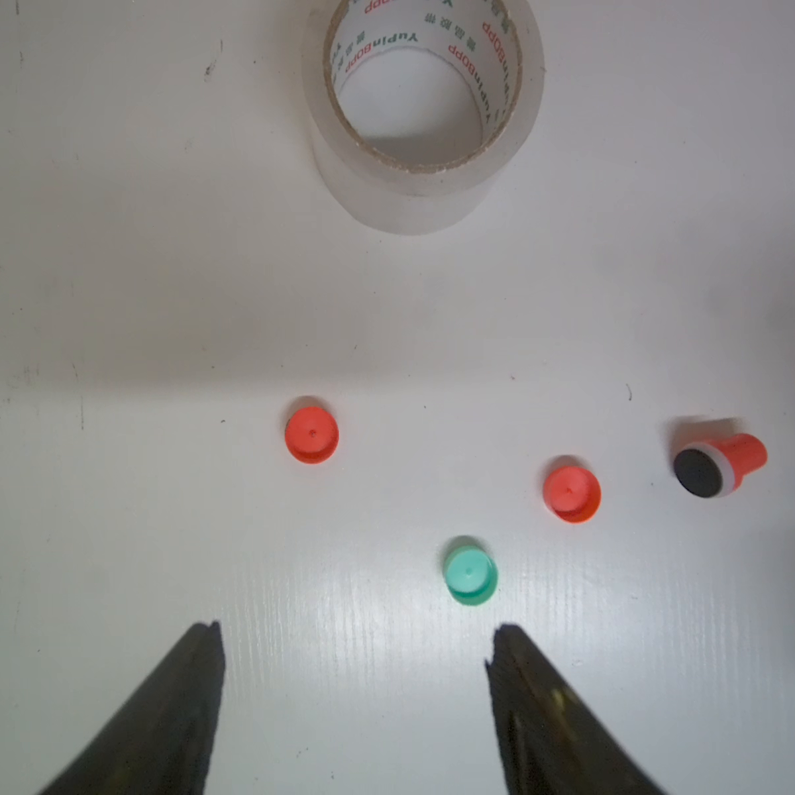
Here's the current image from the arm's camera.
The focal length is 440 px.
In terms of the image's left and right, which way does the red cap located at (313, 434) go to reach the small green cap located at (472, 578)? Format: JSON

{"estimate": "right"}

Looking at the gripper camera image, is the red cap located at (313, 434) narrower than 5.2cm? Format: JSON

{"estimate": true}

So the gripper opens to 5cm. Is the small green cap located at (472, 578) narrow enough for it? Format: JSON

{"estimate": true}

In the image, to move the small green cap located at (472, 578) to the red cap located at (313, 434), is the direction down or up? Format: JSON

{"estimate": "up"}

